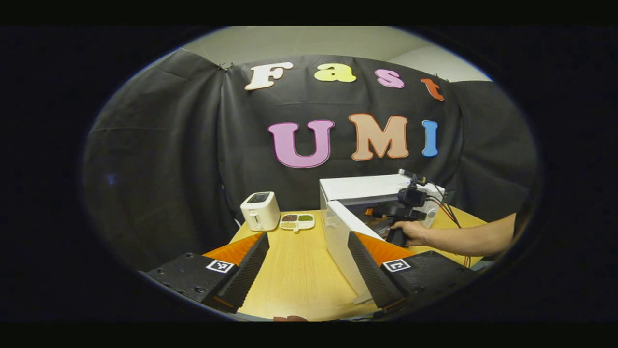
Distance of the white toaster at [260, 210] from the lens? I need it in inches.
22.7 inches
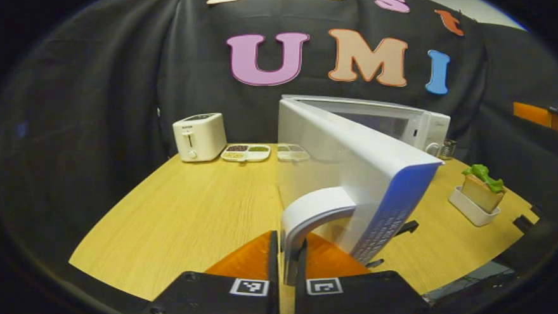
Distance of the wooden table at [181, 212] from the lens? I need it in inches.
13.9 inches
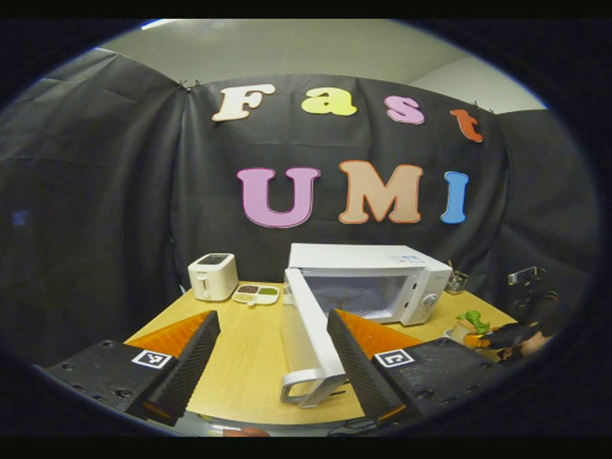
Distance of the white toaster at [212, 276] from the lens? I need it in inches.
25.0 inches
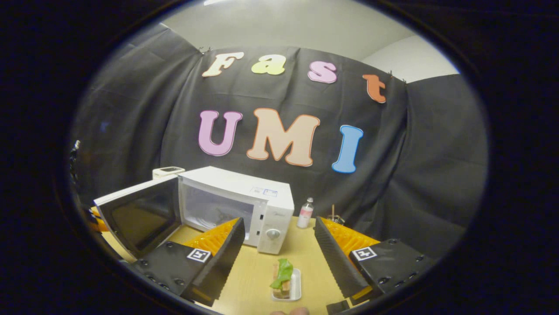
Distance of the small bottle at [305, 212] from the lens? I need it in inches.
26.2 inches
